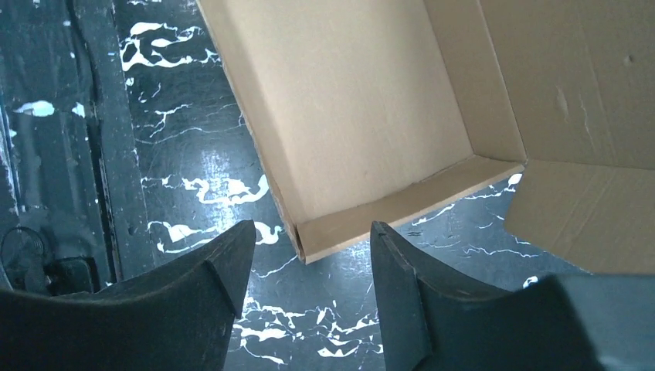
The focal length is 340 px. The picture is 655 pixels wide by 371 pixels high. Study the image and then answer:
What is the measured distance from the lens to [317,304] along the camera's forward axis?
0.298 meters

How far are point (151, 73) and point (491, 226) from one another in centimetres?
33.4

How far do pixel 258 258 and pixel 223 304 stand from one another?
195mm

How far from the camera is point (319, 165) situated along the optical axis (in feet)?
0.969

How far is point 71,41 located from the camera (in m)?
0.284

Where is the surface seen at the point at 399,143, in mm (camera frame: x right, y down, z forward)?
(64, -41, 302)

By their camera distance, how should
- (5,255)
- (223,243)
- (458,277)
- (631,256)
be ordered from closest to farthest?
(458,277) < (223,243) < (631,256) < (5,255)

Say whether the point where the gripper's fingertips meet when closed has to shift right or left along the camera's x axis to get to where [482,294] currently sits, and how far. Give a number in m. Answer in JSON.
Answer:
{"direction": "right", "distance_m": 0.039}

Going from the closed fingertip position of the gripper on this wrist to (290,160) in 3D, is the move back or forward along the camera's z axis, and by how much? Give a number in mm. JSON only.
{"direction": "forward", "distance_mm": 144}

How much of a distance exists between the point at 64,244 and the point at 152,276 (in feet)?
0.879

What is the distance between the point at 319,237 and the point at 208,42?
0.636 ft

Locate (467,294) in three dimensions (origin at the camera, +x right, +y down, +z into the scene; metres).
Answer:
(0.028, 0.021, 0.067)

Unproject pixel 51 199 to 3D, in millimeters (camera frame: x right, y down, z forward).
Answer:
(-235, 8, 281)

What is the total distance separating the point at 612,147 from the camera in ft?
0.582

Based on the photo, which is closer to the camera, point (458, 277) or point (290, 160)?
point (458, 277)

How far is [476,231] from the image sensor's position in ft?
1.018

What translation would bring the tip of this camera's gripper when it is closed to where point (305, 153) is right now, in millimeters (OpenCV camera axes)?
(-12, -49, 145)

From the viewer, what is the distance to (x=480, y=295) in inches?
2.60

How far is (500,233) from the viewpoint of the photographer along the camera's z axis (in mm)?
312

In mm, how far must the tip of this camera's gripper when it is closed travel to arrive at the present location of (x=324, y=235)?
107

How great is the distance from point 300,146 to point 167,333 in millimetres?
237

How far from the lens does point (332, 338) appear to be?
299 mm

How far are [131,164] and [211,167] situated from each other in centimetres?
6.9

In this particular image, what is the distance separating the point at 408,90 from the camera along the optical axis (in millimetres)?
302

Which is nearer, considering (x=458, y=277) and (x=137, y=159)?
(x=458, y=277)

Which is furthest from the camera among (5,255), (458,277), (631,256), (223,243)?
(5,255)

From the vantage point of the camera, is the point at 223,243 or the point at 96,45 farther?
the point at 96,45
